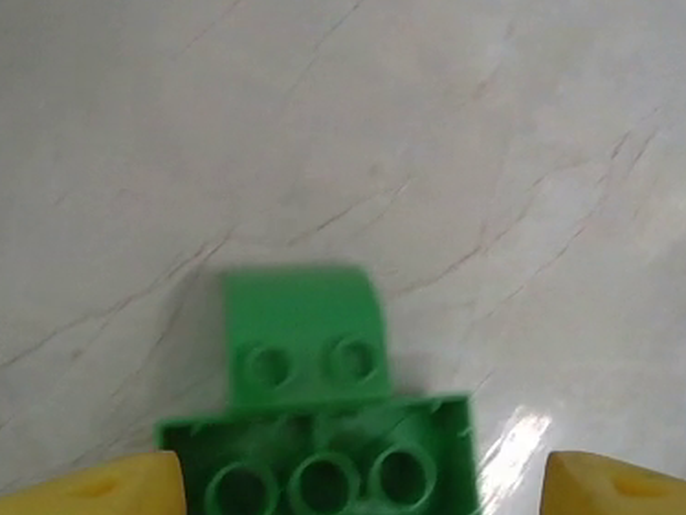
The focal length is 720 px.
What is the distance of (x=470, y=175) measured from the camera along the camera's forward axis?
185 mm

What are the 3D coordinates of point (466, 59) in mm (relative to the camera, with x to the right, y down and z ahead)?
(33, -54, 191)

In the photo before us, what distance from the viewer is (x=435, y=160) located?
184 mm

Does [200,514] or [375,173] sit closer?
[200,514]

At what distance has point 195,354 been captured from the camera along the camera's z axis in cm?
16.3

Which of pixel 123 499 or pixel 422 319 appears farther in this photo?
pixel 422 319

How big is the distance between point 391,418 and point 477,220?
0.059 m

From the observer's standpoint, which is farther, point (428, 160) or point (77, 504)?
point (428, 160)

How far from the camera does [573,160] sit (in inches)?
7.57

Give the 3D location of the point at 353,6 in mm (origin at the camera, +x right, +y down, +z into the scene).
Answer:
(3, -67, 187)

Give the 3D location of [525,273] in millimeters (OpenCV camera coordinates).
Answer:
(47, 4, 183)

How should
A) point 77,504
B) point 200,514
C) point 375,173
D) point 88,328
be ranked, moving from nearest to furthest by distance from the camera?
point 77,504 < point 200,514 < point 88,328 < point 375,173

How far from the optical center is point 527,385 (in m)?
0.178

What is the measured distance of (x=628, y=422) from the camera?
0.182 meters

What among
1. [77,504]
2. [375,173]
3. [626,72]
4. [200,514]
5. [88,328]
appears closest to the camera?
[77,504]

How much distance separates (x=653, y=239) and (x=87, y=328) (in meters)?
0.146

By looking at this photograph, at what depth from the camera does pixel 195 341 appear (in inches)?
6.45

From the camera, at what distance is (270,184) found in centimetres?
17.4

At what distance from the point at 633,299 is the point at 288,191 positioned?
95 mm

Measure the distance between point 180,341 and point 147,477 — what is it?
0.082 m

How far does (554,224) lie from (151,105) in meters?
0.106

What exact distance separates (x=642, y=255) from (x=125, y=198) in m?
0.134

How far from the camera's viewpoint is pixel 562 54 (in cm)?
19.8
